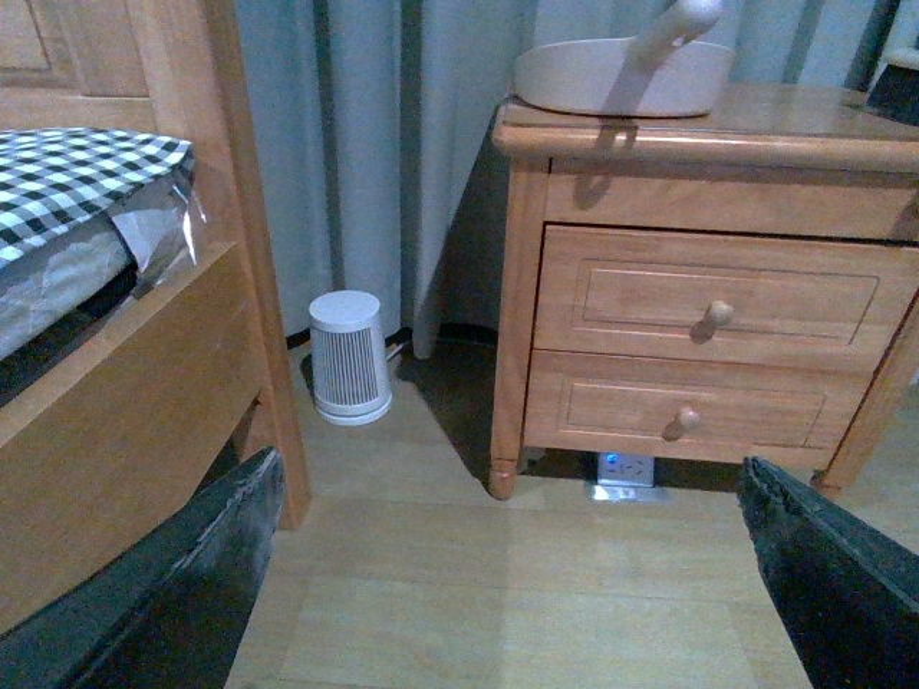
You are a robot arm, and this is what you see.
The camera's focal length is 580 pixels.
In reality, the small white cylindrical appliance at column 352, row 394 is 0.113 metres wide.
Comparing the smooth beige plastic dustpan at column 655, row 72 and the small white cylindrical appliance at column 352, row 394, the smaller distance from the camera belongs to the smooth beige plastic dustpan.
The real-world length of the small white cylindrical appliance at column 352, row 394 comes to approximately 0.213 metres.
